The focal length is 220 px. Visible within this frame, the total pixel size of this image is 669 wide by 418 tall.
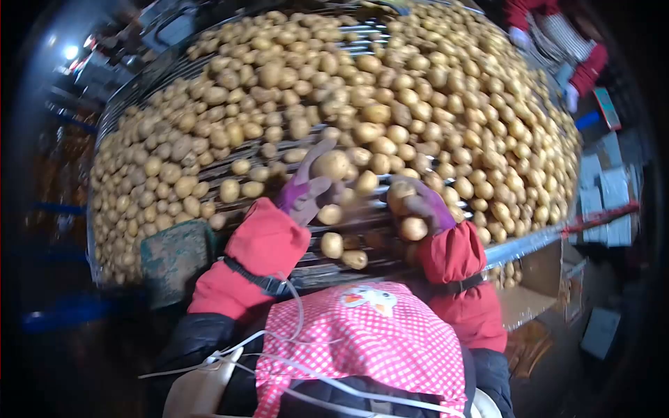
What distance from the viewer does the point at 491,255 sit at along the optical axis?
1.364 ft

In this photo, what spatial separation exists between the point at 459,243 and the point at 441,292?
9.5 centimetres

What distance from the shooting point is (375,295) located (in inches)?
9.48

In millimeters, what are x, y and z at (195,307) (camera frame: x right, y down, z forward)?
(-205, 143, 255)

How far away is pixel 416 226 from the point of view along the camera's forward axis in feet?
1.013

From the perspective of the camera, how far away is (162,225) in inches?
17.14

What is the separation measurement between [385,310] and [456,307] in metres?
0.151

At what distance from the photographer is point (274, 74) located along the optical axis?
0.419 metres

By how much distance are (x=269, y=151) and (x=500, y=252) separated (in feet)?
2.043

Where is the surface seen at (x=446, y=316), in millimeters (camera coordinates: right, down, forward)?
(176, 158, 266)

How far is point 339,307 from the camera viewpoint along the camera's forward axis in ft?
0.633

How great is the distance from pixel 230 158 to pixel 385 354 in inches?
21.70

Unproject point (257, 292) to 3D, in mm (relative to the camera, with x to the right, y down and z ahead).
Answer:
(-114, 124, 305)

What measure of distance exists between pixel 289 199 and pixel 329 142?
0.352ft

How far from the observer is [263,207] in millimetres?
318

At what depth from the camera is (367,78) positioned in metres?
0.458

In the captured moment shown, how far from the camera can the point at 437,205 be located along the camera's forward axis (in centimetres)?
31.1

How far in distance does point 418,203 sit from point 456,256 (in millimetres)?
102
